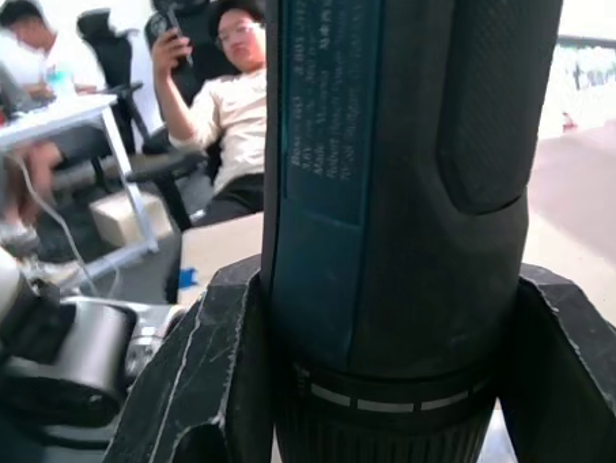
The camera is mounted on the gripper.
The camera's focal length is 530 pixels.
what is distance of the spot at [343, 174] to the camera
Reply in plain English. The spot at [343, 174] is at a depth of 61mm.
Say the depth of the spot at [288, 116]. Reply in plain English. The estimated depth of the spot at [288, 116] from the camera is 64mm.
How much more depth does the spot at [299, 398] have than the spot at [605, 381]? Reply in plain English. Along the optical axis, the spot at [299, 398] is offset behind the spot at [605, 381] by 21mm.
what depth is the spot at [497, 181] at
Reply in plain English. The spot at [497, 181] sits 61mm from the camera.
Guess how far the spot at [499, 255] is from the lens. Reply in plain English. From the lens, the spot at [499, 255] is about 67mm away.
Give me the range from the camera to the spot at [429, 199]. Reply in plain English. The z-distance from the camera to the spot at [429, 199] is 60mm.
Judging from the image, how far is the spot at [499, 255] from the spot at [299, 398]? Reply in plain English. Straight-line distance, the spot at [499, 255] to the spot at [299, 398]: 36mm.
